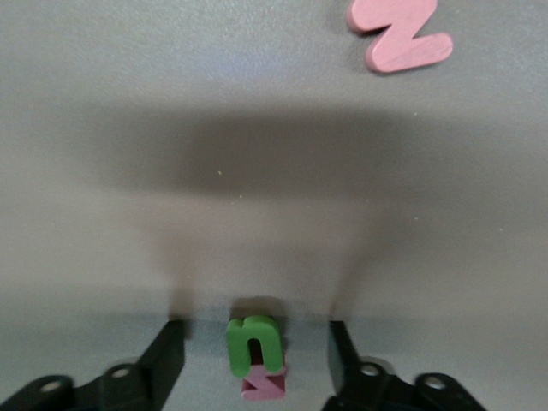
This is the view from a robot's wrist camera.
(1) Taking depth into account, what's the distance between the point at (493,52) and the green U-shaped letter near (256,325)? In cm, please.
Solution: around 13.6 cm
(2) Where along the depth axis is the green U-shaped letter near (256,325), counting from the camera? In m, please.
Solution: around 0.144 m
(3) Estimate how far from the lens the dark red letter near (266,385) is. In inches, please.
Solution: around 6.2 in
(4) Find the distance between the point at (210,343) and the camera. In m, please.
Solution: around 0.154 m
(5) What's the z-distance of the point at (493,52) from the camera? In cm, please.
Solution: around 11.1 cm
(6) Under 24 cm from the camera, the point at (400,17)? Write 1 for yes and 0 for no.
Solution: 1
